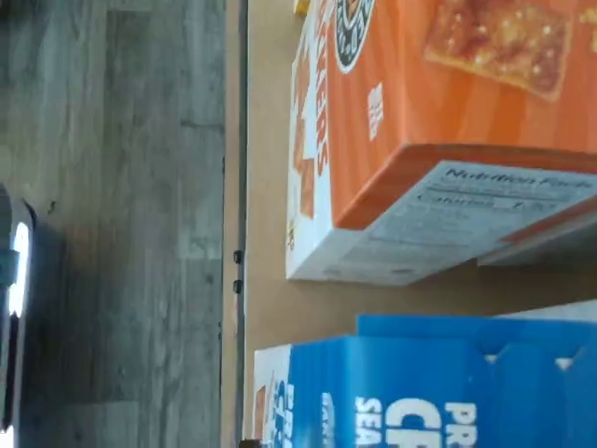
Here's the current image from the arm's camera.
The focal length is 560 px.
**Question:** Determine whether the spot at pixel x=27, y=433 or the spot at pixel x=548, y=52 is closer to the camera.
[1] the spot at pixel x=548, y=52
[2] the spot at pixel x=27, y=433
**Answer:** 1

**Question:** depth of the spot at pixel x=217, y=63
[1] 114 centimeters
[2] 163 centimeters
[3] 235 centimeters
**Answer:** 1

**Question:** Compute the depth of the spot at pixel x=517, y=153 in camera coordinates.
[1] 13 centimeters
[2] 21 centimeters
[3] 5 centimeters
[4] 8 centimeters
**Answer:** 1

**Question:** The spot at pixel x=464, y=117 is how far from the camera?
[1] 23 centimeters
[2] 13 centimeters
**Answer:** 2

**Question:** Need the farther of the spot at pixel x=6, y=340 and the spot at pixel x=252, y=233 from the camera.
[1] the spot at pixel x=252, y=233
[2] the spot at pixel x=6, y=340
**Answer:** 2

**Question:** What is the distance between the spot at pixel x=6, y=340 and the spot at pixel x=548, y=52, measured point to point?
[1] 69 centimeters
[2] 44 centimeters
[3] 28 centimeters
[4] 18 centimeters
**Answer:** 1

